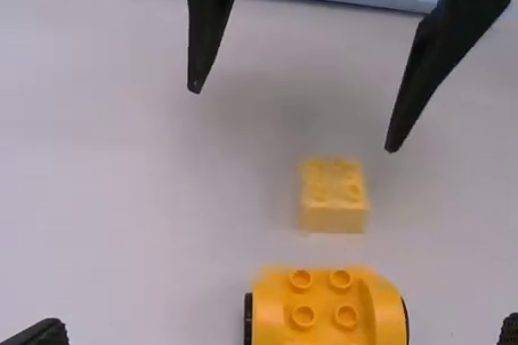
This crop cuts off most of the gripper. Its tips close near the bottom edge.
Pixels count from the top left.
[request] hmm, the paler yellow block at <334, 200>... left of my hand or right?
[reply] right
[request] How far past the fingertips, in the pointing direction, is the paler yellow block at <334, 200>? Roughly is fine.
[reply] approx. 5 inches
